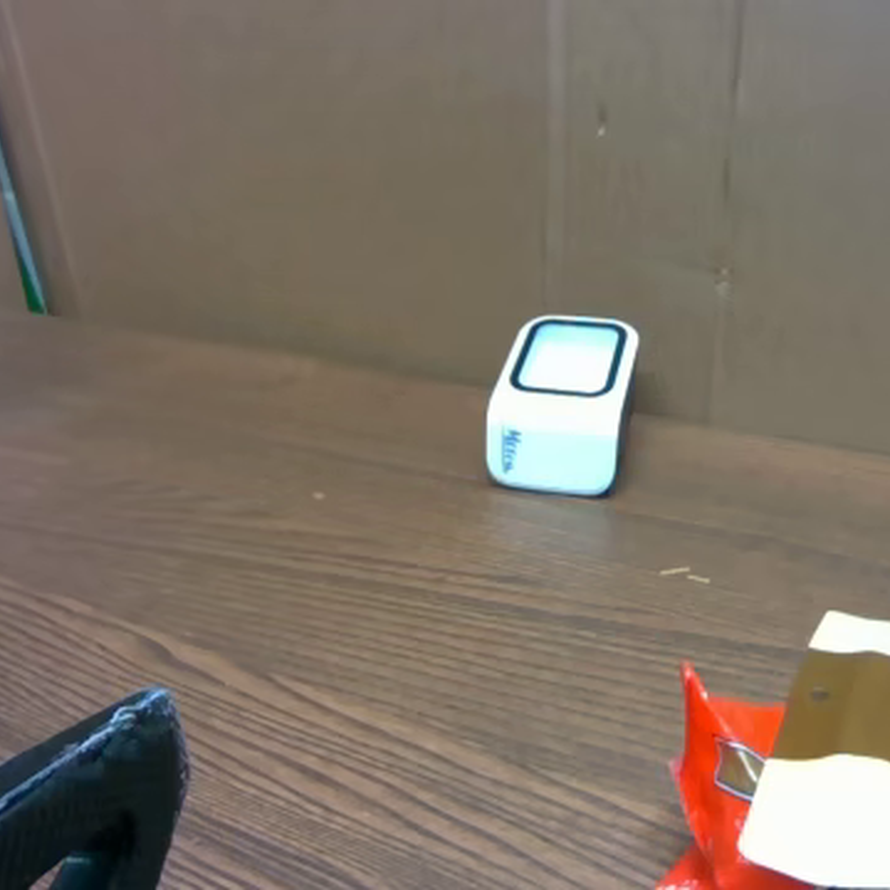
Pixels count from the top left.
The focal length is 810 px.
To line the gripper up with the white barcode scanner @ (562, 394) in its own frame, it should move 0.007 meters left and 0.123 meters down.
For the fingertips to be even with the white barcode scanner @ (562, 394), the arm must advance 0.429 meters.
